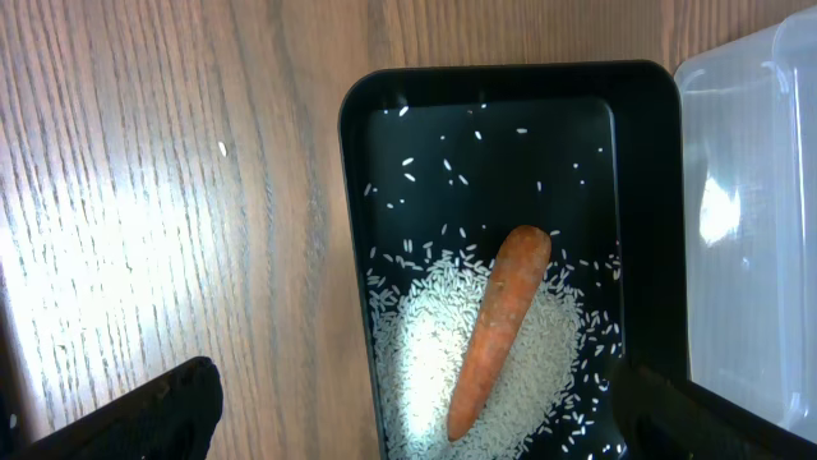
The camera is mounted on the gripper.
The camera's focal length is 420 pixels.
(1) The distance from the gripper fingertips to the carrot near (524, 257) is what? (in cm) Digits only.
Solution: 14.3
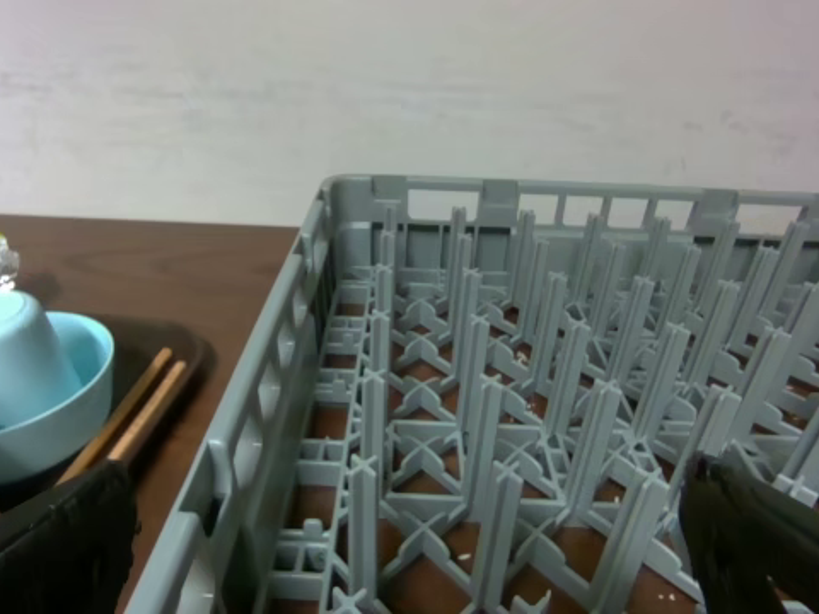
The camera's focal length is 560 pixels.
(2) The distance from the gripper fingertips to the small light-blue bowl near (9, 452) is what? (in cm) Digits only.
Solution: 27.0
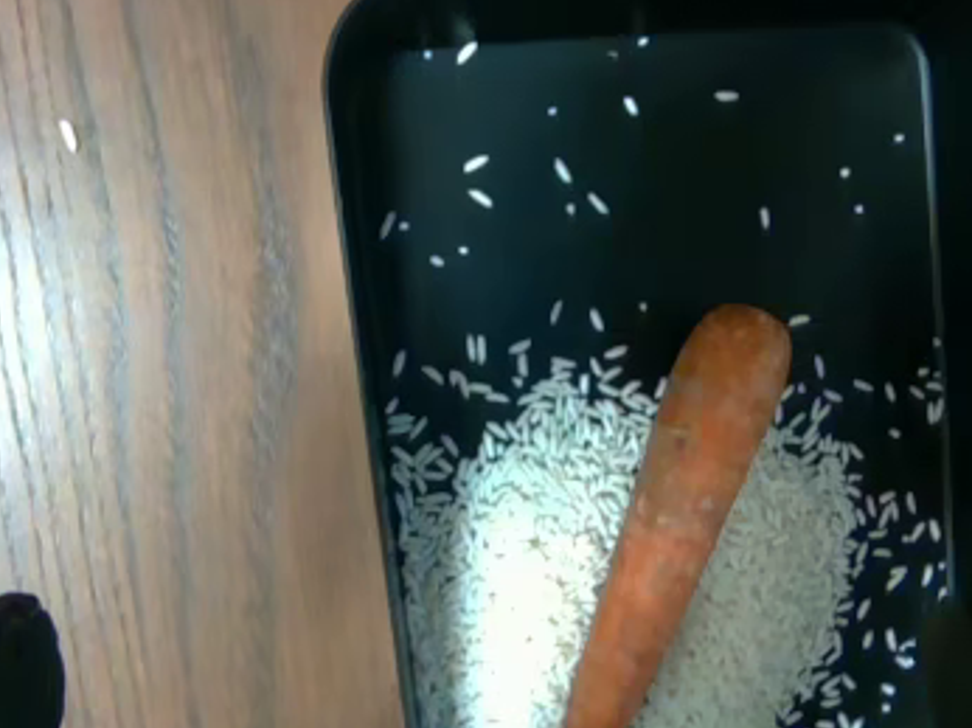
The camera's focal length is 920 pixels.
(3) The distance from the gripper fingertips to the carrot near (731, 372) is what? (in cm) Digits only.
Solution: 14.3
